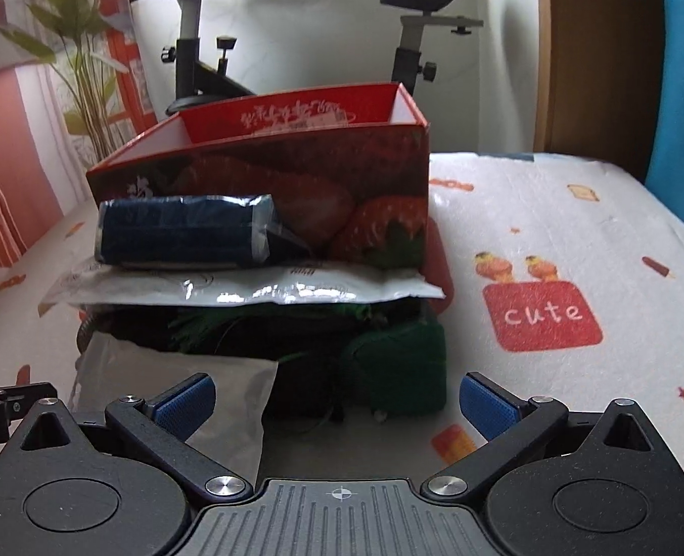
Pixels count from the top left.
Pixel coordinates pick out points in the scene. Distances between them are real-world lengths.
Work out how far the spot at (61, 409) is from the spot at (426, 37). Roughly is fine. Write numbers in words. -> Forty-nine inches
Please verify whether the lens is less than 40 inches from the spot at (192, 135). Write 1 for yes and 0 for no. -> 1
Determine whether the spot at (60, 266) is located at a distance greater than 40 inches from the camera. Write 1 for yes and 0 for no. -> 0
